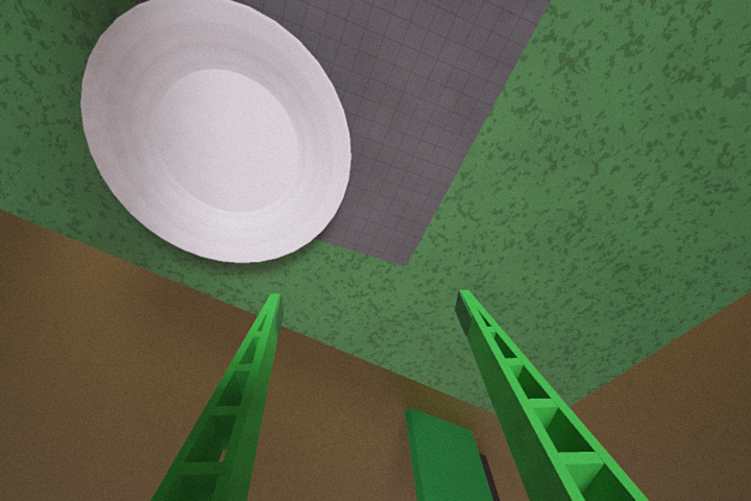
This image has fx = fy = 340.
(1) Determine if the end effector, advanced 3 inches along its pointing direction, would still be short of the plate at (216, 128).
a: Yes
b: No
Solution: a
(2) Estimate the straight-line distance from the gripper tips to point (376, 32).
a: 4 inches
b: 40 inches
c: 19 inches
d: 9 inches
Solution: d
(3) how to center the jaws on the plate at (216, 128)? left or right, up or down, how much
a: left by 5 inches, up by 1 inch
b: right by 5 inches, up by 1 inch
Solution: a
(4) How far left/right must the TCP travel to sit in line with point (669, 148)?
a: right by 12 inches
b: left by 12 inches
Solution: a
